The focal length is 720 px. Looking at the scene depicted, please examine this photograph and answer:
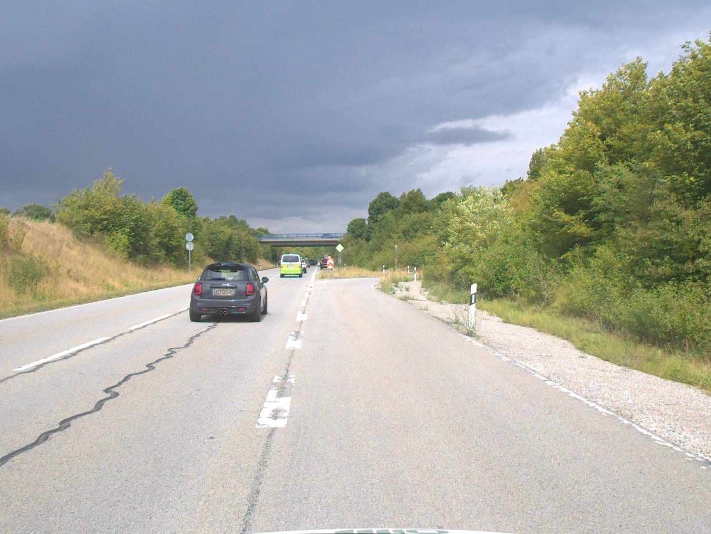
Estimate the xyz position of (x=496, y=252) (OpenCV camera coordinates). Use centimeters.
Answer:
(548, -52, 2791)

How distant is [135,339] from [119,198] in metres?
42.4

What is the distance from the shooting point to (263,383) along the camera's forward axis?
8.81 metres

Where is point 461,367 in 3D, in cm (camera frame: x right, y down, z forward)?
(149, 135, 1010)

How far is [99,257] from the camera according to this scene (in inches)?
1748

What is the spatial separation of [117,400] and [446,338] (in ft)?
24.7

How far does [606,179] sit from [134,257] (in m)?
39.1

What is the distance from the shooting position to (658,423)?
704 cm

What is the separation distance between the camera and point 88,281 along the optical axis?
3709 cm

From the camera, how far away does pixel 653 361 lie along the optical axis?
12127 mm

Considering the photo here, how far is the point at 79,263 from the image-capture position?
132ft

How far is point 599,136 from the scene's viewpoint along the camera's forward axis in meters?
22.3

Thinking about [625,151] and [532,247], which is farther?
[532,247]

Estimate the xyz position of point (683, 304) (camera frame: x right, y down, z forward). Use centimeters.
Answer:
(581, 62, 1270)

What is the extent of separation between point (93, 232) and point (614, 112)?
39640mm

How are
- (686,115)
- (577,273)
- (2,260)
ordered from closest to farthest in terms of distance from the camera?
(686,115) < (577,273) < (2,260)

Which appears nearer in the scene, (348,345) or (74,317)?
(348,345)

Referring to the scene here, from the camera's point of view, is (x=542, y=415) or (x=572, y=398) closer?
(x=542, y=415)

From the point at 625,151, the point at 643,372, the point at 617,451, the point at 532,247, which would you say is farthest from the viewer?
the point at 532,247

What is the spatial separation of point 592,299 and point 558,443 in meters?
12.9

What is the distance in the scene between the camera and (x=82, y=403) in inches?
294

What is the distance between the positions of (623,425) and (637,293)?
31.3 feet

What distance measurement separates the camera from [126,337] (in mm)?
13636
